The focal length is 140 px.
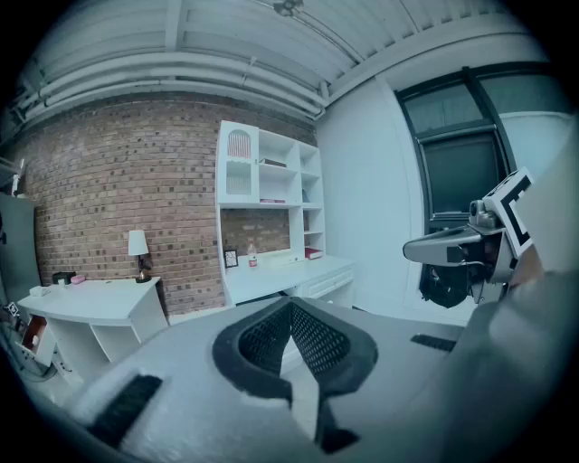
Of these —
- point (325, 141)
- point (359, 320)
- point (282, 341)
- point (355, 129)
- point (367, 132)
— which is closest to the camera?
point (359, 320)

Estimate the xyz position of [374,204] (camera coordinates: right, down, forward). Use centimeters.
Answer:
(84.9, -26.0, 123.0)

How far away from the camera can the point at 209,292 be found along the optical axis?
107.6cm

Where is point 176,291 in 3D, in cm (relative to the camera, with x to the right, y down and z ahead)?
(-96.5, 52.5, 91.7)

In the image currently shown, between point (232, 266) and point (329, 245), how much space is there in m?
1.19

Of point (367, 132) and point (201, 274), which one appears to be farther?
point (367, 132)

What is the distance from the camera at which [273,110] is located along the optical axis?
140.4 cm

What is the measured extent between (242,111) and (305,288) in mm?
1839

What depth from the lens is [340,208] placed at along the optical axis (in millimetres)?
1553

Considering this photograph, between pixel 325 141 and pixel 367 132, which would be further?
pixel 325 141

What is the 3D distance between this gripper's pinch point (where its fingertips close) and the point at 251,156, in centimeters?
108.6

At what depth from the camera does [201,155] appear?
101.3 centimetres

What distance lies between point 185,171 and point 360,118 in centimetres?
189.5

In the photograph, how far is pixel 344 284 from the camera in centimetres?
103.9

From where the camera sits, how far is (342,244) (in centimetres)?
155.8

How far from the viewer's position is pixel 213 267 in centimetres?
110.2

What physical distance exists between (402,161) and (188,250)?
204.0 centimetres

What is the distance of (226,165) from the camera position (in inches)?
34.00

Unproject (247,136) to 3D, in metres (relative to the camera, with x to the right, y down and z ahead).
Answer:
(-0.331, -0.748, 0.926)

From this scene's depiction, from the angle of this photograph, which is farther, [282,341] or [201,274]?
[201,274]

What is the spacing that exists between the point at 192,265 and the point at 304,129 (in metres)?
2.14

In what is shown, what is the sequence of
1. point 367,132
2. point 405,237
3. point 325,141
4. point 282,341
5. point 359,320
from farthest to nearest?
1. point 325,141
2. point 367,132
3. point 405,237
4. point 282,341
5. point 359,320

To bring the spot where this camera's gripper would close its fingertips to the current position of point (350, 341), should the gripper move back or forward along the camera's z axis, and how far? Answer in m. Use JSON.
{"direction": "back", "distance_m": 0.062}

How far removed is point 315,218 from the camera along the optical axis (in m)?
1.47

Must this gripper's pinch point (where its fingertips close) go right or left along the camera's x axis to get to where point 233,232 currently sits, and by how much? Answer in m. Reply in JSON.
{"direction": "left", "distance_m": 0.519}

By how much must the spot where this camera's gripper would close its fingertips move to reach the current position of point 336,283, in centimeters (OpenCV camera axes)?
(35.8, 35.5, 87.0)

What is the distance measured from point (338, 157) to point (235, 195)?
4.373 feet
